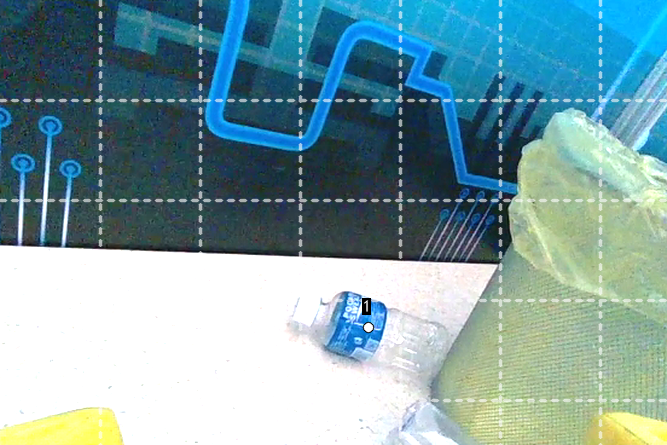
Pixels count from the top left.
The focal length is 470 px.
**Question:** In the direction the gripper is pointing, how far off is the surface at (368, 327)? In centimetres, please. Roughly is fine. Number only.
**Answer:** 32

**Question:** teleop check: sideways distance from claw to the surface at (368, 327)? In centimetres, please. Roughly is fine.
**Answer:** 2 to the right

